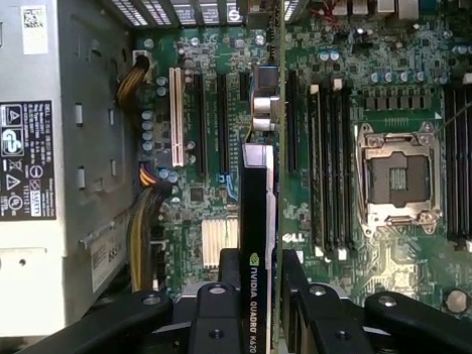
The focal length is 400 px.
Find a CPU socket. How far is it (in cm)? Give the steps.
Pixel: (398, 164)
Edges: (397, 133), (400, 224)
Size in pixels = sqrt((400 - 397)^2 + (224 - 133)^2) = 91 px
Physical size ≈ 8.1 cm
Depth = focal length * physical size / size in pixels = 400 * 8.1 / 91 = 35.6 cm
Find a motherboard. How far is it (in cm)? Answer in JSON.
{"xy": [389, 115], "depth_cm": 35.7}
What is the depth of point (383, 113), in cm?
35.6
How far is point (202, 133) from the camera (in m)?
0.35
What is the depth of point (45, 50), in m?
0.21
